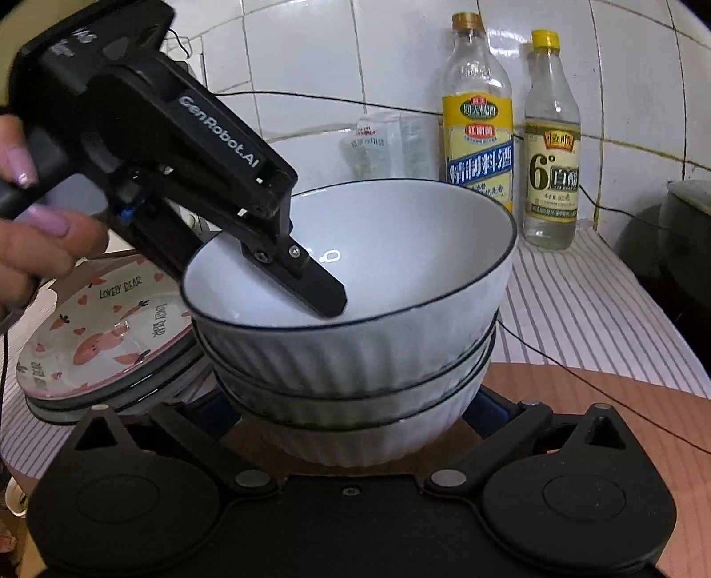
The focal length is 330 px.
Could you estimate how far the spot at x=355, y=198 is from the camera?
14.5cm
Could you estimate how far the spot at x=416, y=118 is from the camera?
33.5cm
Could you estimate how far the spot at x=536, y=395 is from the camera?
15.0cm
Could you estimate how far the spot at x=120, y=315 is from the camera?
23.6cm
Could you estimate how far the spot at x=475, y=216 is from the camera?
11.5cm
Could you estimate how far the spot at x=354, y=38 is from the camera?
30.0cm
